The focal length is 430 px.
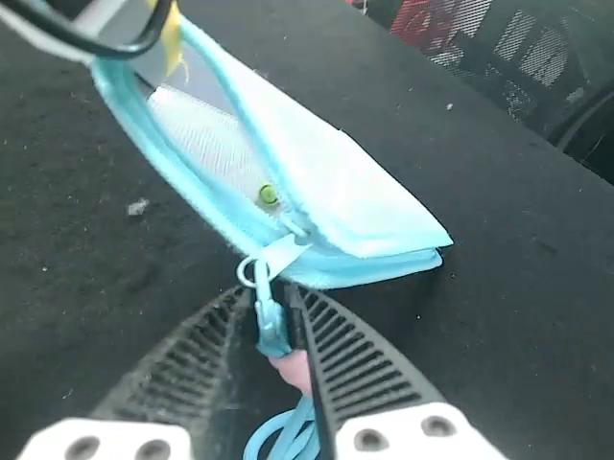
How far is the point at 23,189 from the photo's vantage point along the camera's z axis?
0.27 meters

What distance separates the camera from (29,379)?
0.664ft

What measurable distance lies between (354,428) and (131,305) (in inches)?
7.34

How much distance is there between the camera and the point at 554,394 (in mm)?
251

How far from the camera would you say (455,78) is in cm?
44.9

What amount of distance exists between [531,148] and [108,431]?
417 mm

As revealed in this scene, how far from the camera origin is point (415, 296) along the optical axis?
273 millimetres

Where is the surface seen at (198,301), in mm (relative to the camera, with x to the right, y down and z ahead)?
(-58, 43, 242)

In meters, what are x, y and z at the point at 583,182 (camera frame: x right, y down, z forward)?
(0.245, -0.037, 0.380)

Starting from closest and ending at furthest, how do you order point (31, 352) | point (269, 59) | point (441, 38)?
point (31, 352) → point (269, 59) → point (441, 38)

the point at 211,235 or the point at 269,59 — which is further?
the point at 269,59

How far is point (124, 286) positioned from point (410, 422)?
0.20m

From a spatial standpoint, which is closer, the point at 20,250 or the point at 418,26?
the point at 20,250

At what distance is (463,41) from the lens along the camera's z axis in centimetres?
57.4

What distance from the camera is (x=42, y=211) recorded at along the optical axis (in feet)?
0.85

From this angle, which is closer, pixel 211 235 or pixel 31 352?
pixel 31 352

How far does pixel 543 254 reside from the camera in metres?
0.32

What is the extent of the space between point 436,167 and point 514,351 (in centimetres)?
15.6

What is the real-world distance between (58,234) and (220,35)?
255 mm

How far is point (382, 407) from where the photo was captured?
0.276 ft

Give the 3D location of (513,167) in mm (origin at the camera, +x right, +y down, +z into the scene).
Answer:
(182, -50, 374)

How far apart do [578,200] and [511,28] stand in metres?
0.28

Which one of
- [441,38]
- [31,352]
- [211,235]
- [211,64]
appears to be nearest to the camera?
[211,64]
